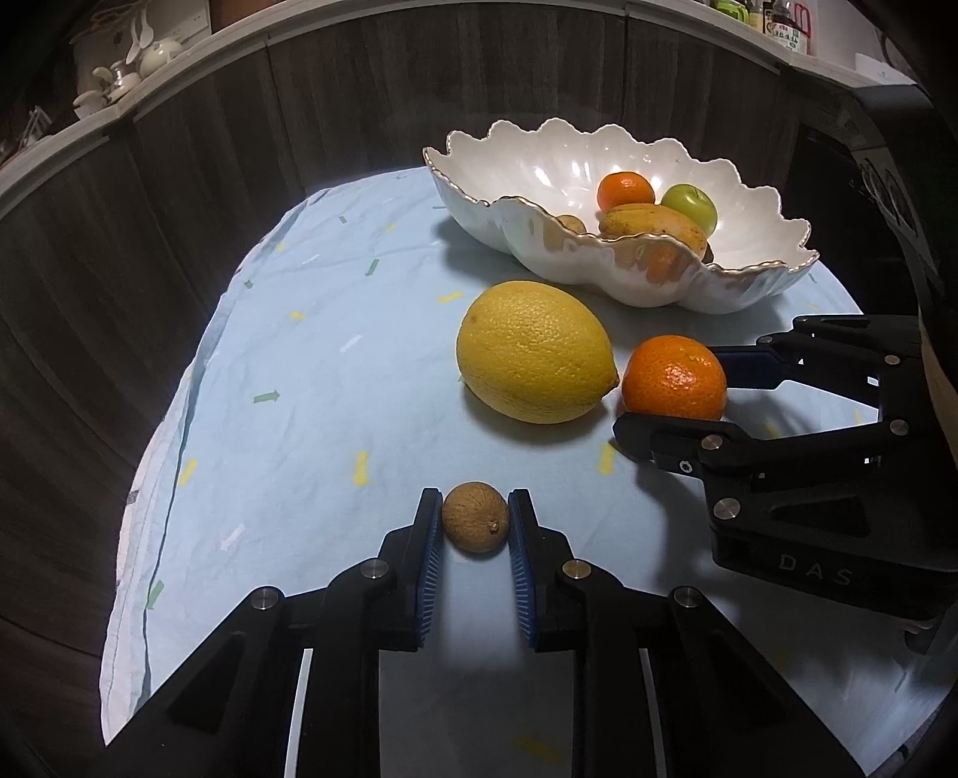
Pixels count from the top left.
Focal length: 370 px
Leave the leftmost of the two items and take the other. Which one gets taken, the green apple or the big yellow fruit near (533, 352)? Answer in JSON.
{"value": "the green apple"}
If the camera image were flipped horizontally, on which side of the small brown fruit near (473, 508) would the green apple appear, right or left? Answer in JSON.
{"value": "left"}
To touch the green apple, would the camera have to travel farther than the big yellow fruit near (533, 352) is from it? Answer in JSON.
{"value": "yes"}
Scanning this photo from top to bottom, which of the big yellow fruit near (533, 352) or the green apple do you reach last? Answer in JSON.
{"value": "the big yellow fruit"}
